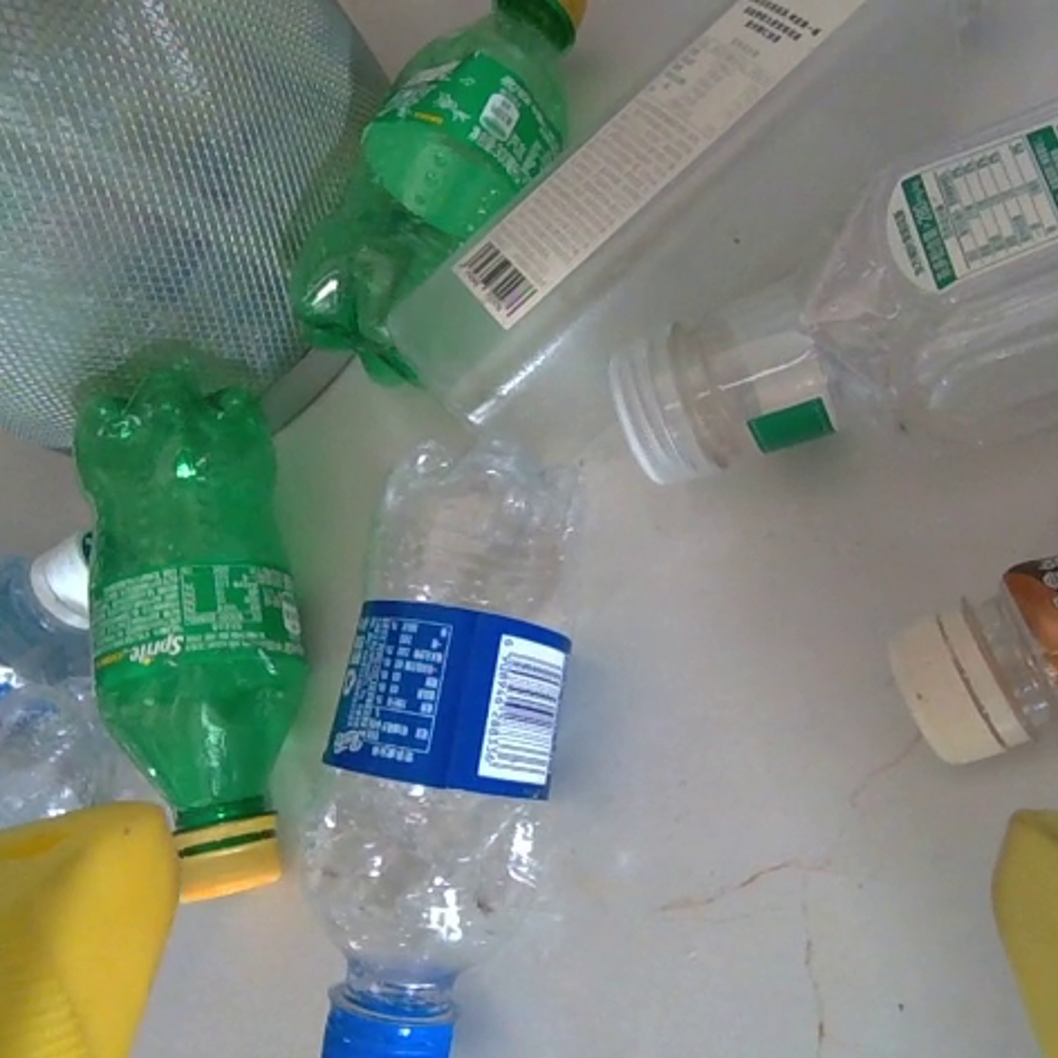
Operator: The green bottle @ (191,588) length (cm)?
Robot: The overall length of the green bottle @ (191,588) works out to 17.4 cm.
